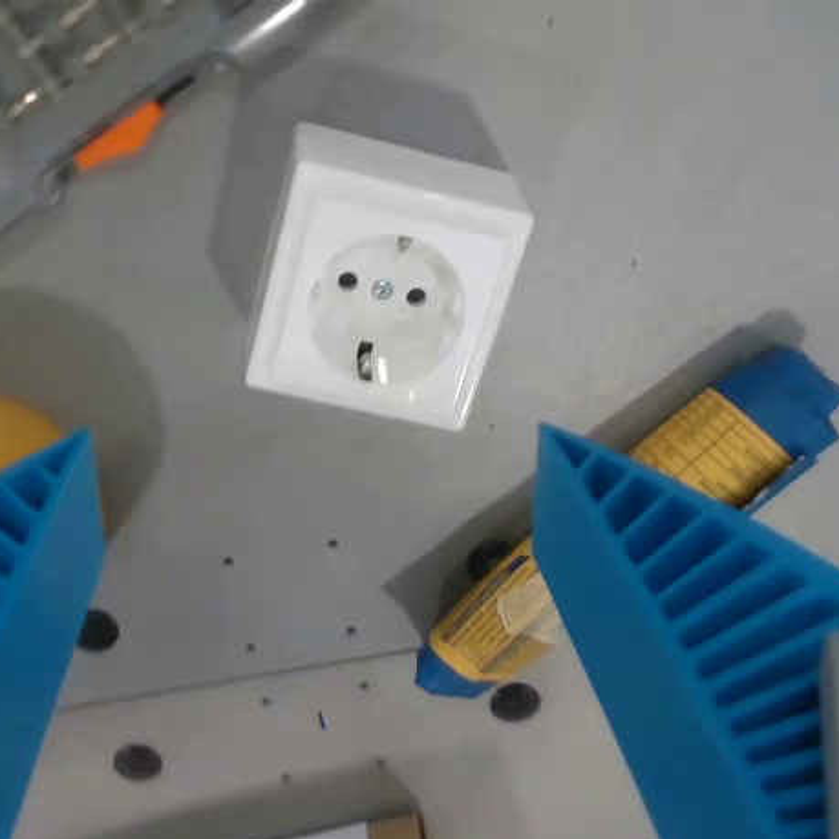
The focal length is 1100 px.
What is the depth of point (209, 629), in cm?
38.6
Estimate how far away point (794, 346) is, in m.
0.34
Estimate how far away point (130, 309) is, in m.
0.33
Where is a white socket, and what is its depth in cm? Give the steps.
Pixel: (393, 251)
Opposite edges: (359, 408), (420, 152)
Size in pixels = √((420 - 359)² + (408 - 152)²) = 263 px
True size ≈ 7.3 cm
Depth = focal length · true size / size in pixels = 1100 · 7.3 / 263 = 30.5 cm
